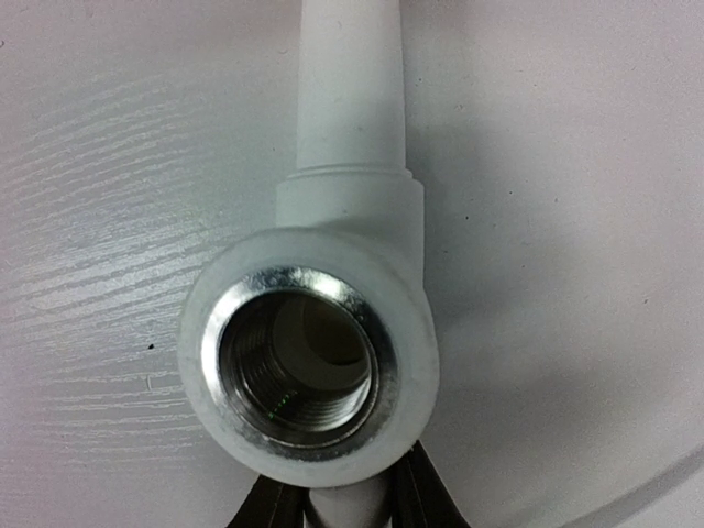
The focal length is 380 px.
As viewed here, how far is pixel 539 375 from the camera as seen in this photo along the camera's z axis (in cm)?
11.8

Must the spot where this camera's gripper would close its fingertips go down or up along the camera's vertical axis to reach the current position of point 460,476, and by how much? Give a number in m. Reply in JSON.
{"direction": "down", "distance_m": 0.023}

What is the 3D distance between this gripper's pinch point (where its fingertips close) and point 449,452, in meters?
0.040

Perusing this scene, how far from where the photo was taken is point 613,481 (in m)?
0.133

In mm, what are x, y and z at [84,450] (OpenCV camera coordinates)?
(-83, 59, 92)

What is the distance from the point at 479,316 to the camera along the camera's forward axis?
111mm

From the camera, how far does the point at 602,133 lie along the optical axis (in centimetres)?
11.8

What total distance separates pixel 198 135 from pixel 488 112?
8.8cm

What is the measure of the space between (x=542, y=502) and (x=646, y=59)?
0.209 metres

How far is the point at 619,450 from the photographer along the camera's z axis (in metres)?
0.132

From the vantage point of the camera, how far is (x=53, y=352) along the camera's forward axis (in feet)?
0.291

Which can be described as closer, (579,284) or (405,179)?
(405,179)

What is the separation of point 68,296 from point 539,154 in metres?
0.154

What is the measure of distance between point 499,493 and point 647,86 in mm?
190

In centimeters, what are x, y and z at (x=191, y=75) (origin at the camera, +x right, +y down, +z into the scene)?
(-4.3, -5.3, 9.2)

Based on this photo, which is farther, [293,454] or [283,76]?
[283,76]

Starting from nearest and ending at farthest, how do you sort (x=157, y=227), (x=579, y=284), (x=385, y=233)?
(x=385, y=233)
(x=157, y=227)
(x=579, y=284)

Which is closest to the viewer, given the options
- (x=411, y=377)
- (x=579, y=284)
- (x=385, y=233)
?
(x=411, y=377)

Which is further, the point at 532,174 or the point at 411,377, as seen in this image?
the point at 532,174

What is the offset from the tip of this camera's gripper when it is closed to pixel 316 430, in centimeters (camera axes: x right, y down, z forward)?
(-0.6, -2.8, -4.3)

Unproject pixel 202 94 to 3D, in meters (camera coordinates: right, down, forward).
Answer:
(-0.039, -0.047, 0.093)

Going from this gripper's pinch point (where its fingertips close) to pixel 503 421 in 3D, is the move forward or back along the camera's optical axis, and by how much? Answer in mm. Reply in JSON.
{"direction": "forward", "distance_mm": 22}

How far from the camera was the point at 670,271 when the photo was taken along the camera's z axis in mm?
131

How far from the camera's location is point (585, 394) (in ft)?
0.405

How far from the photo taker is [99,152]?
88 millimetres

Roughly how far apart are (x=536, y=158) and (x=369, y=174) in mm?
76

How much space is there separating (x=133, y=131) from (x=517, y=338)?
133 mm
